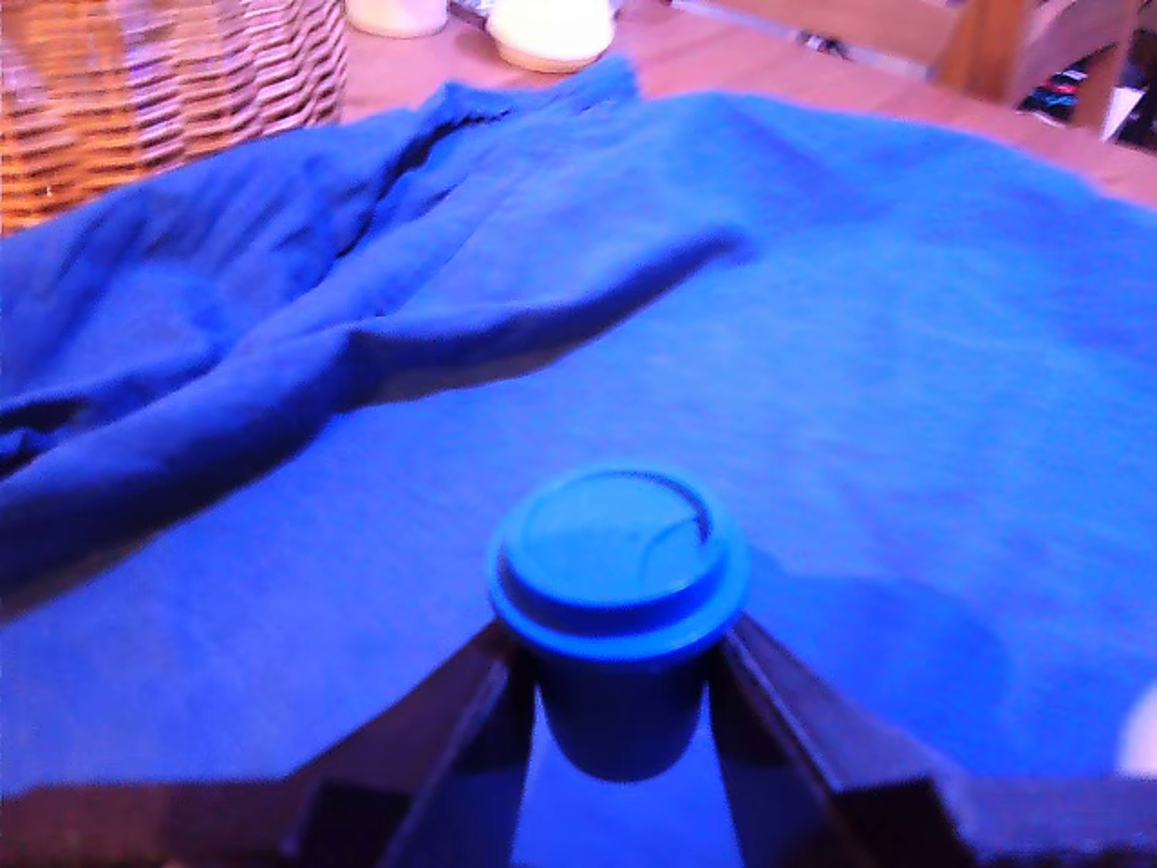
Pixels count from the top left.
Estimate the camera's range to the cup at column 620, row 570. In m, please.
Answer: 0.103 metres
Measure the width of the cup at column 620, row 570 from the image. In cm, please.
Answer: 3.1 centimetres
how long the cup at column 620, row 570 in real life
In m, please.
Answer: 0.044 metres
